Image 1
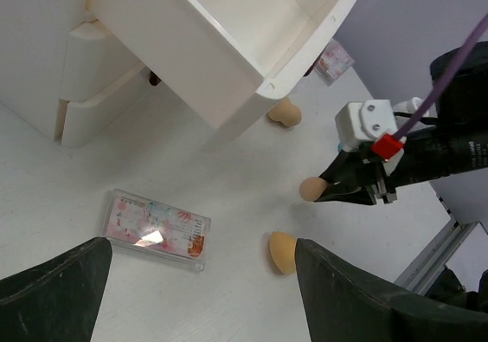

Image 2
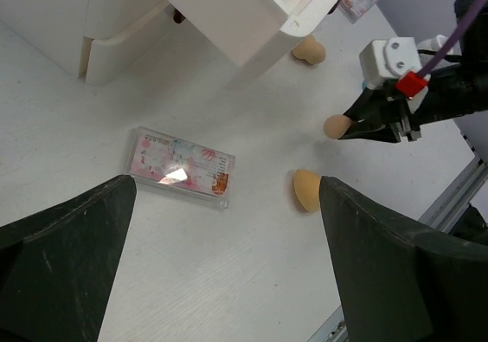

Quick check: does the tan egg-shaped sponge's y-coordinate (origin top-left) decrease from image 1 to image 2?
Yes.

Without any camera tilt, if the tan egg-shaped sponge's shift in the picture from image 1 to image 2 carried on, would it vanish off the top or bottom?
Top.

